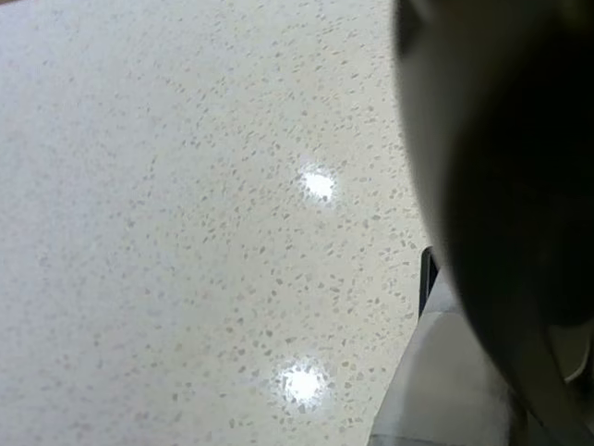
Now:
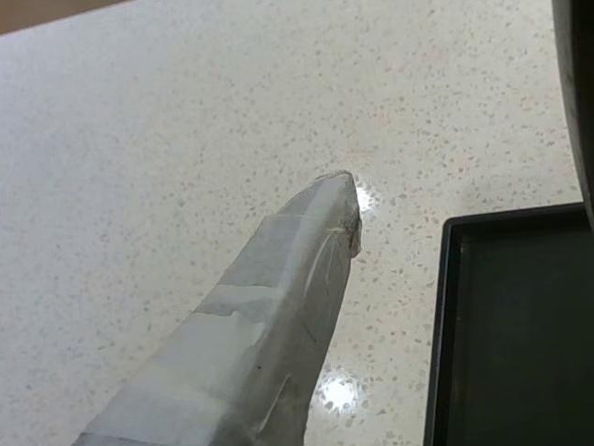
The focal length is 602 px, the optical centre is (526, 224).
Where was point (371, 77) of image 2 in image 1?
[336, 83]
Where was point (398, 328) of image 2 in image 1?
[377, 365]
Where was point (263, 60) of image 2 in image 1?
[216, 62]
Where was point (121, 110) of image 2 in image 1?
[57, 116]
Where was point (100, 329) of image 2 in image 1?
[44, 367]
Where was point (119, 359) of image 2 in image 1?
[68, 401]
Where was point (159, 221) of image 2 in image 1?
[106, 244]
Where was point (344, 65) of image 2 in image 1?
[306, 69]
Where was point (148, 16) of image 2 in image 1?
[83, 9]
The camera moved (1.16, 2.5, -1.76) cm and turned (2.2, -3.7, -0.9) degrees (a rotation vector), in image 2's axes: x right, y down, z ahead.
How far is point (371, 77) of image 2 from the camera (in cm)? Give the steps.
Match in image 1: (336, 83)
Lens distortion: small
With the camera's turn undone = (336, 83) rotated by (-2.2, 3.7, 0.9) degrees = (381, 107)
Parallax in y = 107 - 77 = 30 px
Pixels from centre = 107 - 224 = -117 px
Depth = (focal length * move down - pixels from centre * move ahead) / parallax = (602 * 2.5 - (-117) * (-1.76)) / 30 = (1505 - 205.92) / 30 = 1299.08 / 30 = 43.3 cm
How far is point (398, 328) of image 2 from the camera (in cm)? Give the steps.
Match in image 1: (377, 365)
Lens distortion: small
With the camera's turn undone = (377, 365) rotated by (-2.2, 3.7, 0.9) degrees = (414, 385)
Parallax in y = 385 - 328 = 57 px
Pixels from centre = 385 - 224 = 161 px
Depth = (focal length * move down - pixels from centre * move ahead) / parallax = (602 * 2.5 - 161 * (-1.76)) / 57 = (1505 - (-283.36)) / 57 = 1788.36 / 57 = 31.4 cm
